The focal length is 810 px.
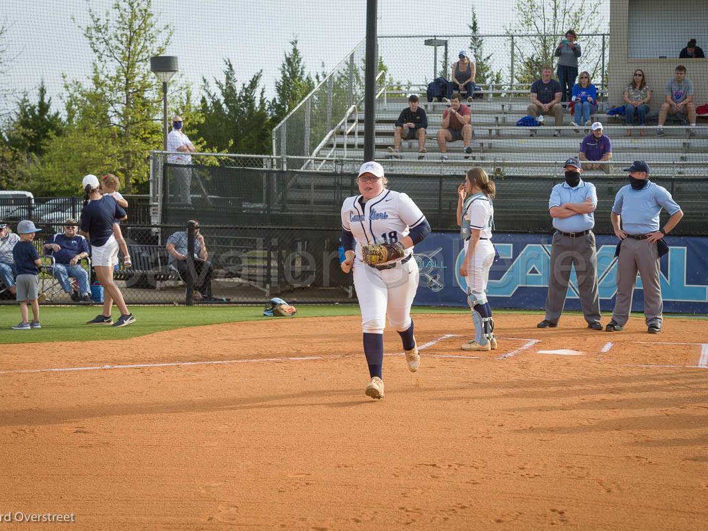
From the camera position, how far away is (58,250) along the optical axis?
600 inches

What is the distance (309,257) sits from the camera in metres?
16.6

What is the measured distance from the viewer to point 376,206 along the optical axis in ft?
23.2

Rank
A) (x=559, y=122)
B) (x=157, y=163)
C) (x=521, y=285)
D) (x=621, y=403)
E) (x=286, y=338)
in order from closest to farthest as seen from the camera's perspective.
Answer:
(x=621, y=403), (x=286, y=338), (x=521, y=285), (x=157, y=163), (x=559, y=122)

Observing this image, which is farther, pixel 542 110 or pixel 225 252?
pixel 542 110

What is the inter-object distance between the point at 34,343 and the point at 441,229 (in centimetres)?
788

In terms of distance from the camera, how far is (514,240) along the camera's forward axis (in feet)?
49.1

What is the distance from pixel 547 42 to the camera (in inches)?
1069

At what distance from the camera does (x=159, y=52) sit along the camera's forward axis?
36100mm

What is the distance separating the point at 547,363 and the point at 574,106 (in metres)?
13.4

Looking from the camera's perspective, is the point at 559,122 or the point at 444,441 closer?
the point at 444,441

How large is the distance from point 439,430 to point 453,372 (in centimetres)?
238

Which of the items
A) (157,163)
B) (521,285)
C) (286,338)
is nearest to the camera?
(286,338)

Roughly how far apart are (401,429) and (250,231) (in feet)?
35.3

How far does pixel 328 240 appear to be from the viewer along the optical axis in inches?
654

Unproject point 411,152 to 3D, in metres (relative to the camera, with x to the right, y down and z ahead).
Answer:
(1.46, -2.89, 20.74)

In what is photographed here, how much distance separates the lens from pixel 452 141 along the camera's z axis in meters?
20.9

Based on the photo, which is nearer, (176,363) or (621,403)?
(621,403)

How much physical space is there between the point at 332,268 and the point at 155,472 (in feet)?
39.9

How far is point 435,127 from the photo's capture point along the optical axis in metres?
21.9

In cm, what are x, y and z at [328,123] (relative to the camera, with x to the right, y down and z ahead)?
(-67, -365, 2097)

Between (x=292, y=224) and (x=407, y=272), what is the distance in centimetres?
1009

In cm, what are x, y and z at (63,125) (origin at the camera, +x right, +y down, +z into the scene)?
(-1882, -909, 5280)
